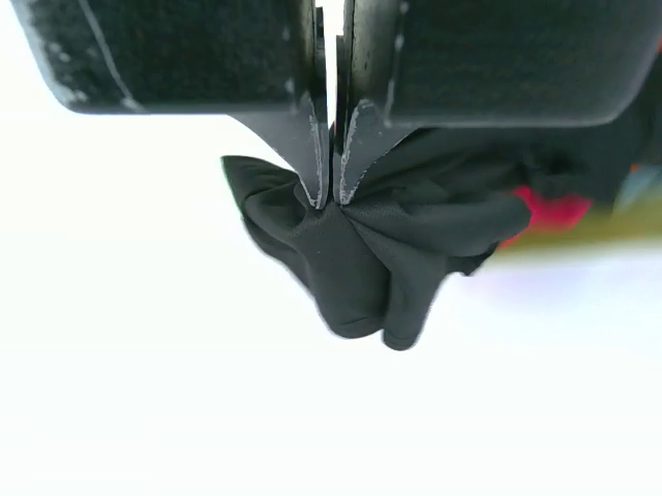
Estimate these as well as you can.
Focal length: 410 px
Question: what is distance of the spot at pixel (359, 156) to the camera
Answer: Looks like 3.9 inches.

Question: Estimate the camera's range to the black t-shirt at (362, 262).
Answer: Maybe 6.6 inches.

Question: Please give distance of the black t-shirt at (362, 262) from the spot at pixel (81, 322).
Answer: Somewhere around 19.0 inches.

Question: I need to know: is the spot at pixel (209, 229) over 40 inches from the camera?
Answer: Nope

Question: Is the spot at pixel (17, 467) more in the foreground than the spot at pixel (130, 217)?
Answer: Yep

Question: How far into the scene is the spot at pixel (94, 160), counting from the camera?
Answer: Looks like 24.2 inches.

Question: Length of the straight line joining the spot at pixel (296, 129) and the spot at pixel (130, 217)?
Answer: Around 26.5 inches.

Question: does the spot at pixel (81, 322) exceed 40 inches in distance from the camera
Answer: Nope

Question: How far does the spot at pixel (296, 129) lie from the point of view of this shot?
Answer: Its depth is about 3.2 inches.

